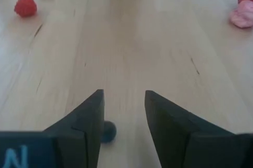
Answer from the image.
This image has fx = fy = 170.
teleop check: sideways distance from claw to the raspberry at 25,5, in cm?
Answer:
left: 11.4cm
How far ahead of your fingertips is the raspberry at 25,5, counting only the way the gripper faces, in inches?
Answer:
5.1in
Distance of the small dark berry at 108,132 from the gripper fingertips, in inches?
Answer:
1.0in
